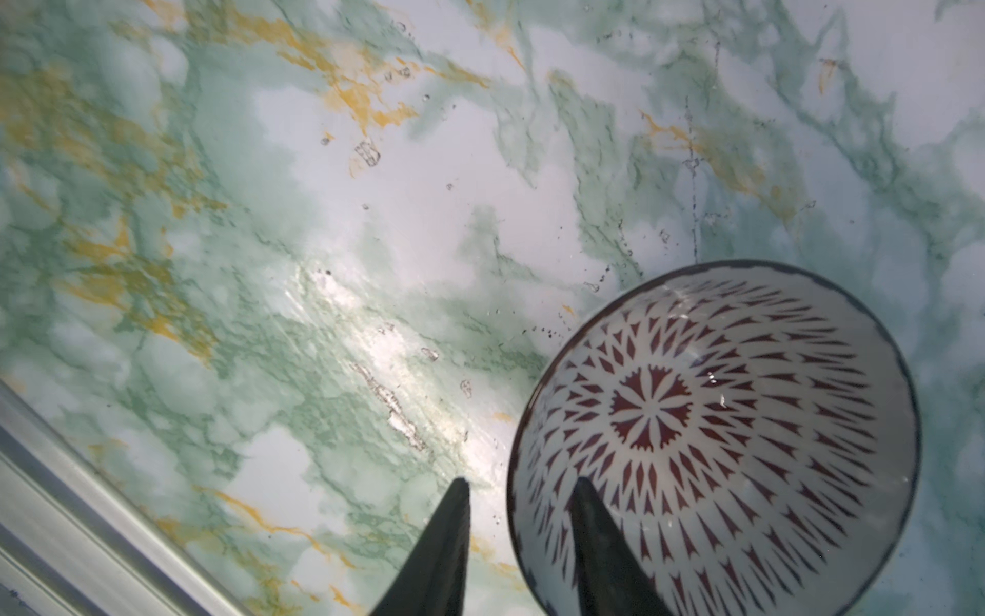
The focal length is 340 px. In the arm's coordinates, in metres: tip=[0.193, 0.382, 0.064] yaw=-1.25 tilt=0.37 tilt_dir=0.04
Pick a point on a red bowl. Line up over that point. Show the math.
Red bowl: pixel (747, 427)
Spot straight below the gripper: (511, 486)
Error right in the image ≈ 0.091 m
Error up in the image ≈ 0.004 m
Image right, in the arm's axes = (cos(yaw), sin(yaw)) = (cos(-1.25), sin(-1.25)) = (0.315, -0.949)
Image up, in the arm's axes = (-sin(yaw), cos(yaw)) = (0.949, 0.315)
Move = error right · image right + error up · image up = 0.091 · (0.315, -0.949) + 0.004 · (0.949, 0.315) = (0.032, -0.085) m
New position = tip + move = (0.193, 0.382) + (0.032, -0.085) = (0.225, 0.297) m
Length of the move = √(0.032² + (-0.085)²) = 0.091 m
Already lined up (within 0.02 m)? 0.091 ≥ 0.02, so no
